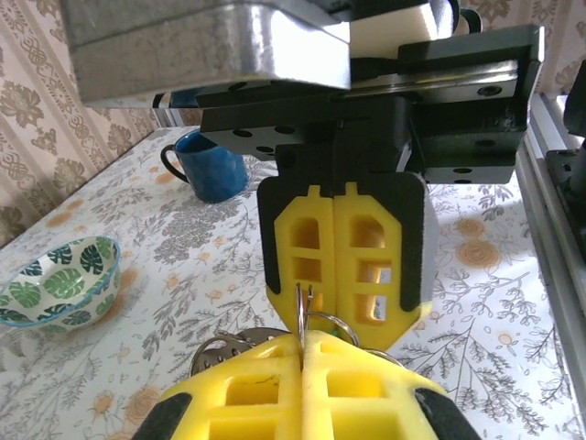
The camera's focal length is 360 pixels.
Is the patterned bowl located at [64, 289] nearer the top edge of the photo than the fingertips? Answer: yes
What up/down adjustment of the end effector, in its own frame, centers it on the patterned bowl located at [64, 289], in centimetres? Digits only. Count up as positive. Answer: -17.6
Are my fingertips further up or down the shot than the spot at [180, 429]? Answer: up
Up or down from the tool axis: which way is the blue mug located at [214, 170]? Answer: down
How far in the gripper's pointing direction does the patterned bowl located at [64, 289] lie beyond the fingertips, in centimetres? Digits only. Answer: 26.0
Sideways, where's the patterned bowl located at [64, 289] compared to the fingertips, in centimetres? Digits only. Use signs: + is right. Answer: -26.8
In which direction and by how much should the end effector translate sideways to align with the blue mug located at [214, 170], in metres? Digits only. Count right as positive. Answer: -0.114
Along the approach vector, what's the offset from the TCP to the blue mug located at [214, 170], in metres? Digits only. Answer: 0.395
